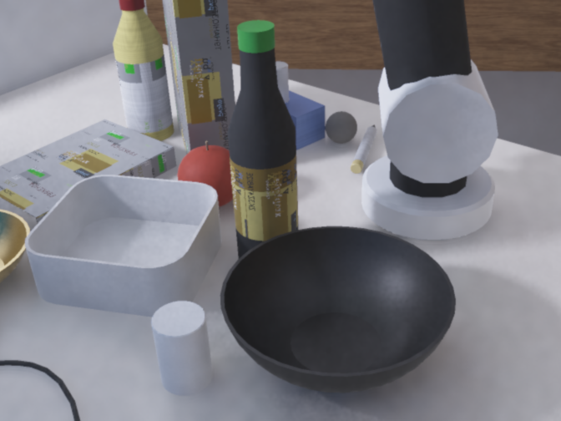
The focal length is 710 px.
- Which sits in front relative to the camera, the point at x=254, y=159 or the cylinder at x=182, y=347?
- the cylinder at x=182, y=347
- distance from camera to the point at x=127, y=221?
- 759 mm
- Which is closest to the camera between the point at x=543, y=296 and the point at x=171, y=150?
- the point at x=543, y=296
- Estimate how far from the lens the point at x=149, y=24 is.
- 860 mm
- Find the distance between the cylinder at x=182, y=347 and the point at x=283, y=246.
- 147 mm
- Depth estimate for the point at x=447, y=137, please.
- 661 mm
